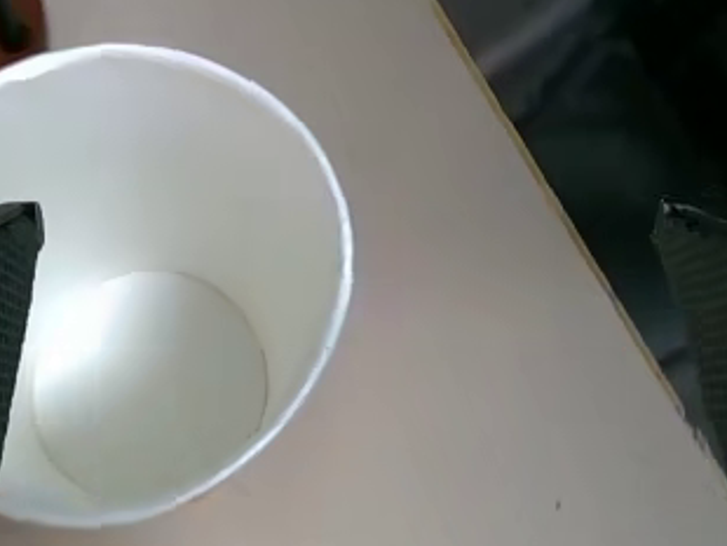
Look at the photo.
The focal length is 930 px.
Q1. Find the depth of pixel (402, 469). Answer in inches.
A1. 8.7 inches.

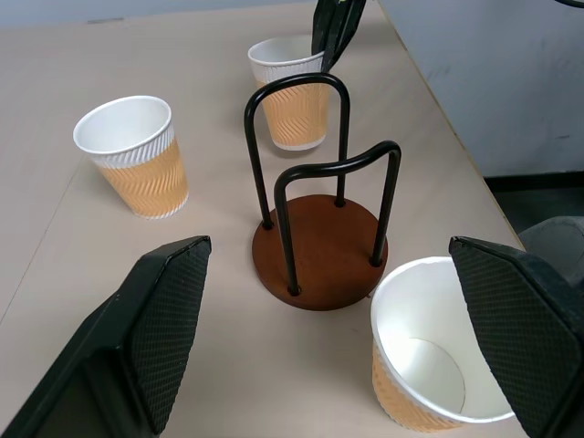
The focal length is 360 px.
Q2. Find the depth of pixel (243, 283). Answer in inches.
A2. 10.8 inches.

